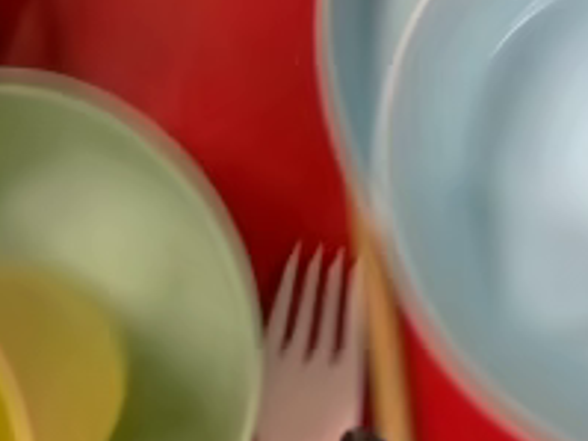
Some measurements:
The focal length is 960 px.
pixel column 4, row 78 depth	0.253 metres
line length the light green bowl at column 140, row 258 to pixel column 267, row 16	0.070 metres
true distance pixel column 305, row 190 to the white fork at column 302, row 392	0.049 metres
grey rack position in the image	grey rack not found
